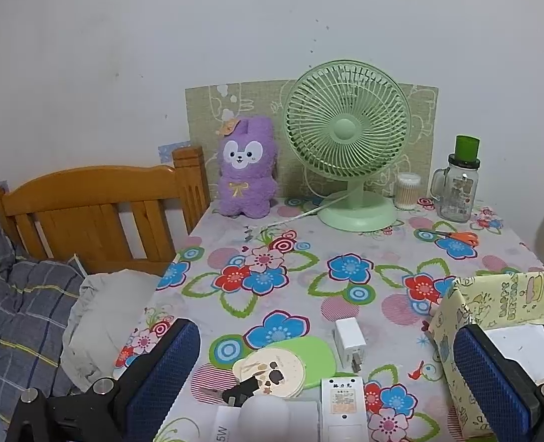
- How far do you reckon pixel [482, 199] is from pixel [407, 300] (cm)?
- 51.3 cm
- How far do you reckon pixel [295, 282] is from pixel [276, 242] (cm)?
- 12.5 cm
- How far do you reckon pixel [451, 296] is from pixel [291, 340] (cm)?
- 19.6 cm
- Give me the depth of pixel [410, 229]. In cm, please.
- 57.5 cm
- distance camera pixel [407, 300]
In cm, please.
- 40.2 cm
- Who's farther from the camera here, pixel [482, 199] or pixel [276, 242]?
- pixel [482, 199]
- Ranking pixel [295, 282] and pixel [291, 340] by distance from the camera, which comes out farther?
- pixel [295, 282]
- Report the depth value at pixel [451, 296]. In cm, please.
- 28.4 cm
